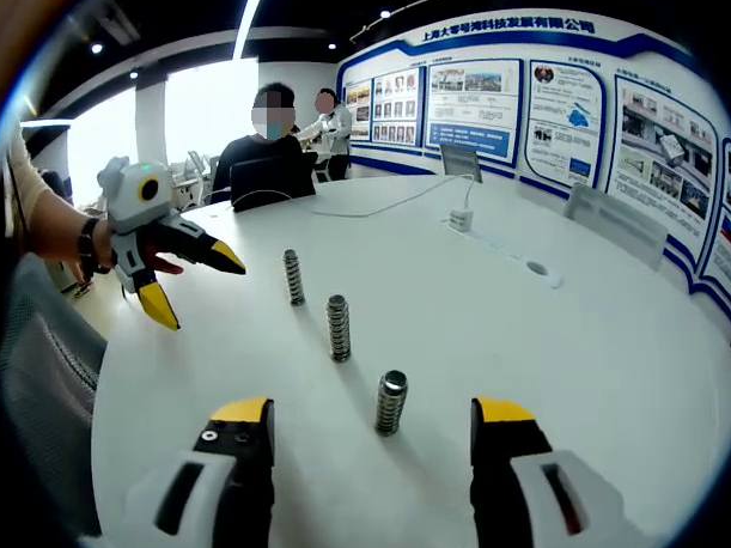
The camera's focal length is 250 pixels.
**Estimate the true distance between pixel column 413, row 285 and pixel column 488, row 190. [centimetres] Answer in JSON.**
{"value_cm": 78.8}

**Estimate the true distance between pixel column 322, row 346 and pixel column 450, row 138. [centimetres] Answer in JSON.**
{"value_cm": 269.5}

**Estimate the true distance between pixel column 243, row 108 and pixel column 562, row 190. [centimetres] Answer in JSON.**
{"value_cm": 447.5}

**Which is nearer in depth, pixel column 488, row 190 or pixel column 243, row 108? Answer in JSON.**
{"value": "pixel column 488, row 190"}

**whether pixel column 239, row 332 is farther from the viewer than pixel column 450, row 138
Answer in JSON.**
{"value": false}

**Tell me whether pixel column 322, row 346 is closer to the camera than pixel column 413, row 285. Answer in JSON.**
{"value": true}

